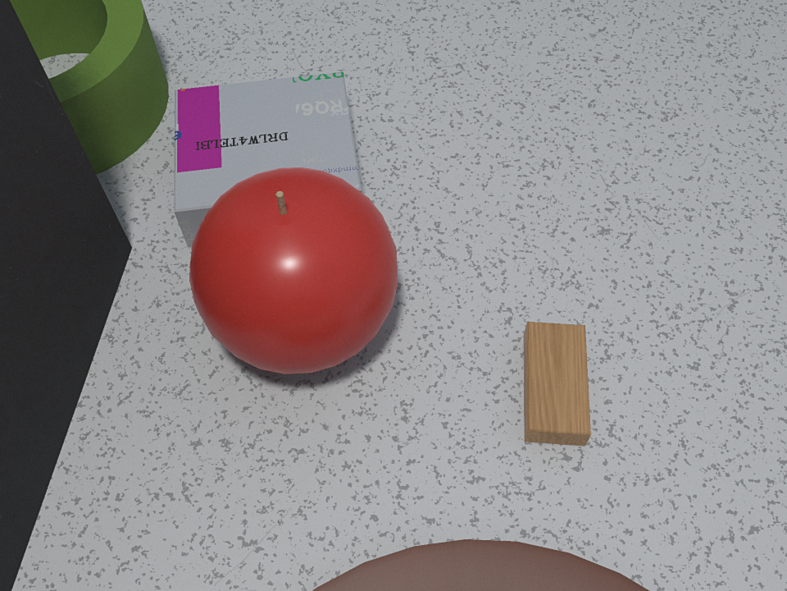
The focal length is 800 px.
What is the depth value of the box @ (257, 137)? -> It's 36.4cm away.
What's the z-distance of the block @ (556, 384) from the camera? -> That's 31.5cm.
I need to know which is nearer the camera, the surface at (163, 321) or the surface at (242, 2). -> the surface at (163, 321)
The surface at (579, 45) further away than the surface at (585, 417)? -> Yes
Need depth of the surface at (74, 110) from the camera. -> 35.6cm or so.
